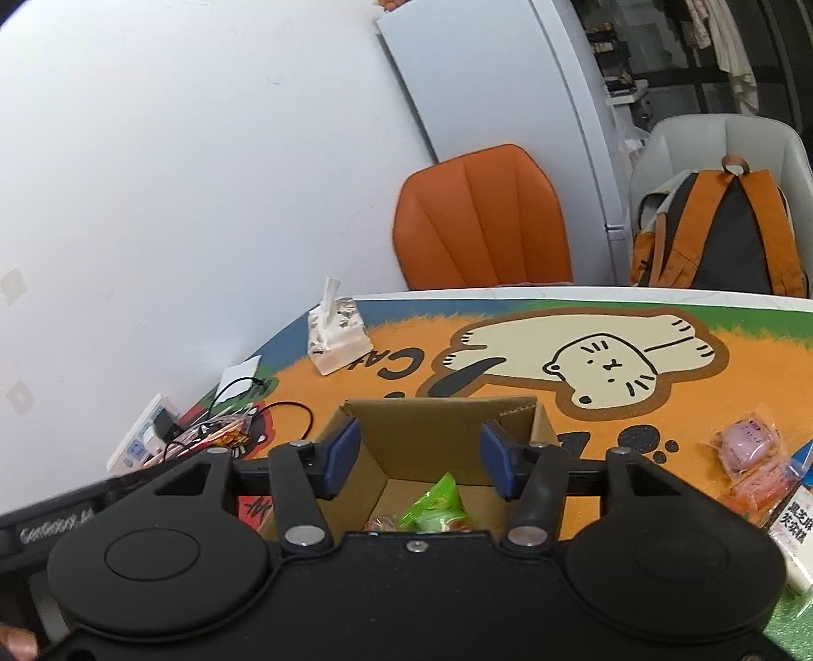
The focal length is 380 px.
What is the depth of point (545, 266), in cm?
97.6
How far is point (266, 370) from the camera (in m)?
0.669
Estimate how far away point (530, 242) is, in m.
0.971
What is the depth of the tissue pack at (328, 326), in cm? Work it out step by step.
True span: about 8.4 cm
Edge pixels: (308, 335), (359, 314)
Span in the image = sqrt((359 - 308)^2 + (335 - 314)^2) = 55 px
Depth = focal length * true span / span in the image = 380 * 8.4 / 55 = 58.0 cm
